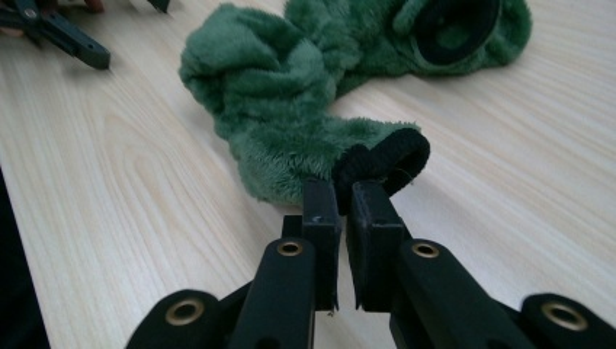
Query: What distance is pixel (69, 90) from the camera at, in centimeters?
Result: It's roughly 23.9cm from the lens.
Query: From the camera's point of view, which is nearer: pixel (545, 239) or pixel (188, 153)?
Result: It looks like pixel (545, 239) is nearer.
Query: How long would a straight line from pixel (327, 201) to pixel (528, 217) be, in centimeters?
Result: That's roughly 12.2cm.
